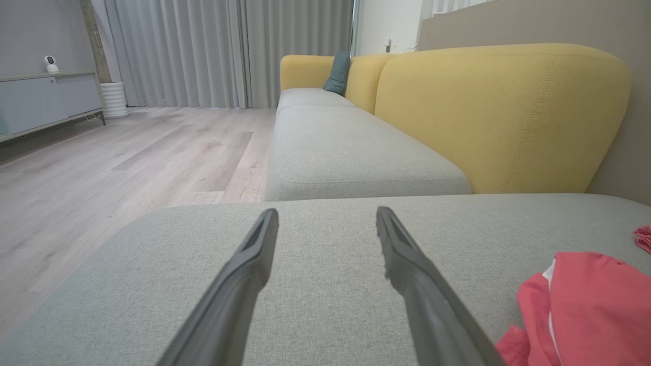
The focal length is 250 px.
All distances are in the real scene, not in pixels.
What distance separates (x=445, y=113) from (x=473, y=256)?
0.70 m

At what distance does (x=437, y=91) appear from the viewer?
36.11 inches

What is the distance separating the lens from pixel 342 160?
682 millimetres

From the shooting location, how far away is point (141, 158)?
5.298 ft

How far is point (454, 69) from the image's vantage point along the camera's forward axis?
32.55 inches

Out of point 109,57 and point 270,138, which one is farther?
point 109,57

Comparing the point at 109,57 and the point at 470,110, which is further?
the point at 109,57

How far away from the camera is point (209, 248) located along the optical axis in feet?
1.05

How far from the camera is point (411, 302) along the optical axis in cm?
7.4

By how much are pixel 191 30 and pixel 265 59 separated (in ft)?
3.13

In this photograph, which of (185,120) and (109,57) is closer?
(185,120)

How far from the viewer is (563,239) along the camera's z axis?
1.130 ft

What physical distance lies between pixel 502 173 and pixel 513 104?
6.86 inches

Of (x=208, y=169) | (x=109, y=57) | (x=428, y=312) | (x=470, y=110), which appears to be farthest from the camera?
(x=109, y=57)

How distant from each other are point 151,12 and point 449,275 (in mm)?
4199

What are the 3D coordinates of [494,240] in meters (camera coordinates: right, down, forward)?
(0.232, 0.064, 0.337)

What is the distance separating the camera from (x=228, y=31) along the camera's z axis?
10.183 ft

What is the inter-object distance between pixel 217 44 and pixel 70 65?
5.123ft

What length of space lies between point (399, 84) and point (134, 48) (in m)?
3.60

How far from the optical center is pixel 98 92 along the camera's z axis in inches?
89.85

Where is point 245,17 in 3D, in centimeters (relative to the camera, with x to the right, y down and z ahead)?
(-101.4, -226.0, 309.5)

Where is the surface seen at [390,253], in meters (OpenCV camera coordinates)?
(0.022, 0.020, 0.084)

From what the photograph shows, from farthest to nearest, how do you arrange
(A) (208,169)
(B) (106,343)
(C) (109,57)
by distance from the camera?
(C) (109,57) > (A) (208,169) > (B) (106,343)
